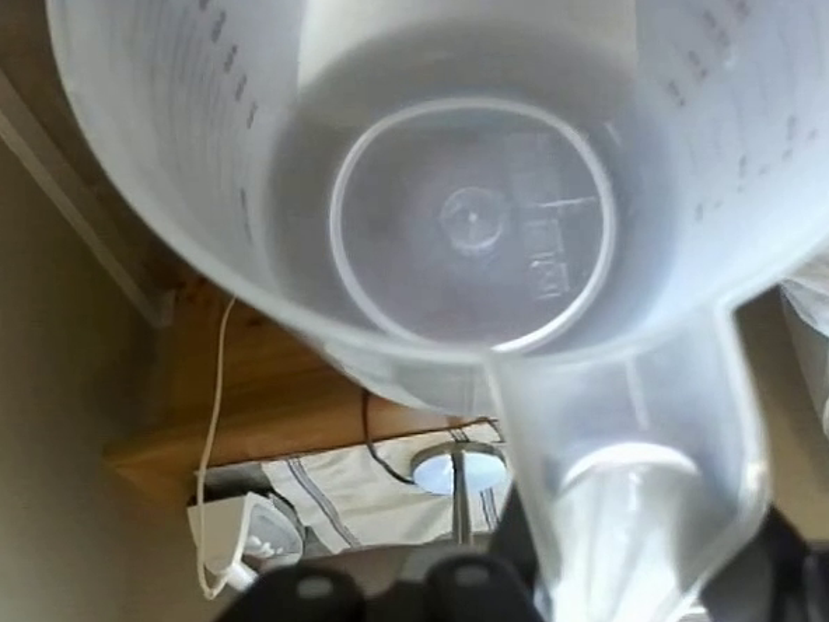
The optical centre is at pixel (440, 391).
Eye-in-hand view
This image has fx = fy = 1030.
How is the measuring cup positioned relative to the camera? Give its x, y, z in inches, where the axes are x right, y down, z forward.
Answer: (0.5, -2.6, 9.2)
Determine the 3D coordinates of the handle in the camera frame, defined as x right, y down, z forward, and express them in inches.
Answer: (1.1, 0.1, 5.9)
